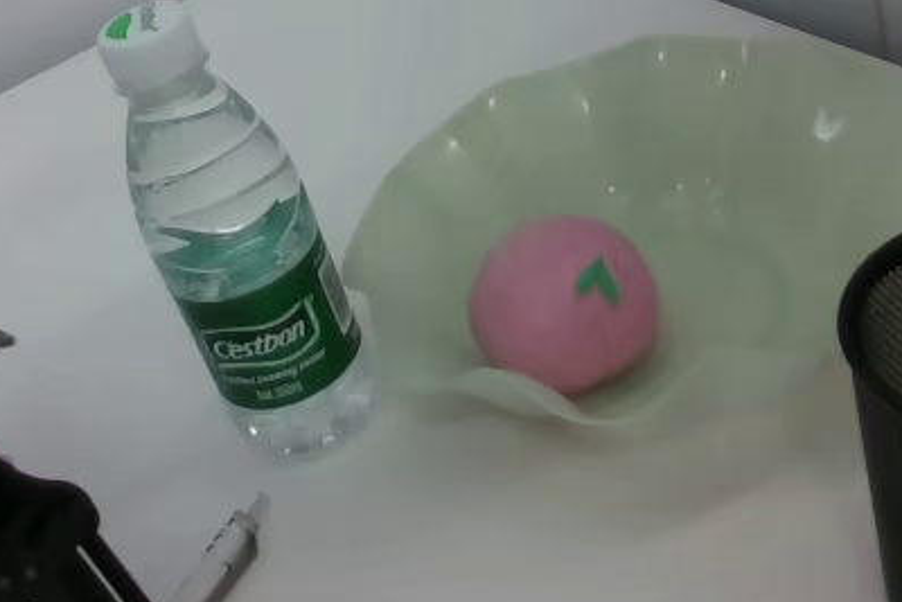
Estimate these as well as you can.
Question: Verify: width of the bottle > 100 mm? Reply YES or NO.
Answer: NO

Question: the depth at the pen, in millimetres?
Answer: 472 mm

Question: If I'm looking through this camera, how far away is the bottle, in millimetres?
Answer: 465 mm

